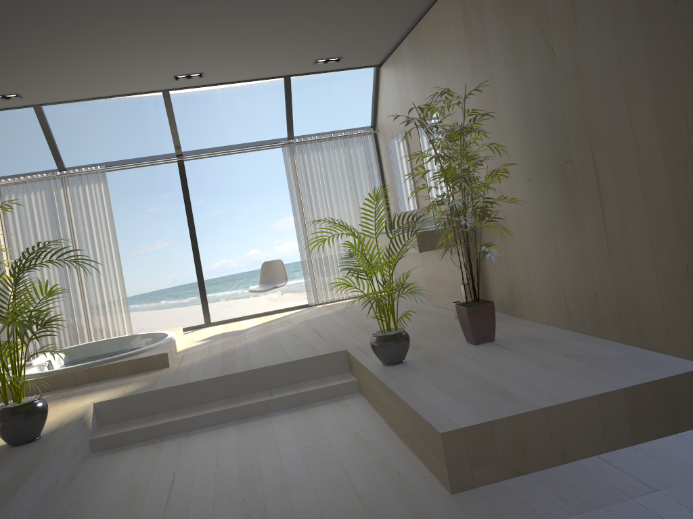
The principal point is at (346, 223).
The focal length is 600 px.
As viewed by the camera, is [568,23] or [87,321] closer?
[568,23]

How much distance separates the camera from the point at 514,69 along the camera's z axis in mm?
4100

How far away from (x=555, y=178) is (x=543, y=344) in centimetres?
105

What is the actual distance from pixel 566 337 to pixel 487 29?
88.8 inches

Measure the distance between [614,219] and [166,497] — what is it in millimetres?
2786

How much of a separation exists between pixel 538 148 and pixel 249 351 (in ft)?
9.53

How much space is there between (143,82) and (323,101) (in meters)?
11.8

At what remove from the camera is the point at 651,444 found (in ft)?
8.80

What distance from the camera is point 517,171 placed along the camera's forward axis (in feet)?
14.1

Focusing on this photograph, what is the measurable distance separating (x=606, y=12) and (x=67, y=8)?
137 inches

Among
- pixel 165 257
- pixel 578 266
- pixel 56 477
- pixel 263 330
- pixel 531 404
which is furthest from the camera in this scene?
pixel 165 257

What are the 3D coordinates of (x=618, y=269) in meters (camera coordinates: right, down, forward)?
(1.52, 0.26, 3.35)

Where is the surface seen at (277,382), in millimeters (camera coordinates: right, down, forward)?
(-510, 1179, 4447)

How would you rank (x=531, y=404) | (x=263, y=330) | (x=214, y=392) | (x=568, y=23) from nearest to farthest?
1. (x=531, y=404)
2. (x=568, y=23)
3. (x=214, y=392)
4. (x=263, y=330)

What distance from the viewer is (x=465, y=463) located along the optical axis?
254 centimetres

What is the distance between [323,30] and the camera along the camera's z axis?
18.2 ft

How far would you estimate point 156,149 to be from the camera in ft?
55.9

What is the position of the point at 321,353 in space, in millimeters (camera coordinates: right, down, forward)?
(-195, 994, 4593)

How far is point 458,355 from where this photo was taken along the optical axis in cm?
379

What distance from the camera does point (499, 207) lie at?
15.3 feet

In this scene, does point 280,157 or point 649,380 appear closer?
point 649,380

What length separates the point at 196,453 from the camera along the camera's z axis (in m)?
3.59
